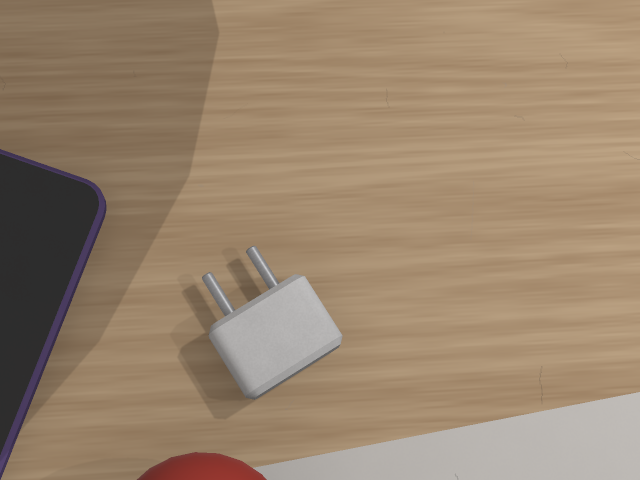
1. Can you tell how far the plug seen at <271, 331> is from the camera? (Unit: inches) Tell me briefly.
Seen from the camera, the plug seen at <271, 331> lies at a depth of 16.3 in.
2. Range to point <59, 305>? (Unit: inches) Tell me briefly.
Point <59, 305> appears at a camera distance of 16.6 in.
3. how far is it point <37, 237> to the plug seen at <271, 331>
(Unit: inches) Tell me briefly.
distance from point <37, 237> to the plug seen at <271, 331> is roughly 3.7 in
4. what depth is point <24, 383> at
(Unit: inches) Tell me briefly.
The z-distance from the camera to point <24, 383> is 16.3 in.
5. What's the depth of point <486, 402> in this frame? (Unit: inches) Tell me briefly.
The range from the camera to point <486, 402> is 17.0 in.
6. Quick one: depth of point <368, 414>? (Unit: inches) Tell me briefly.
The distance between the lens and point <368, 414> is 16.9 in.
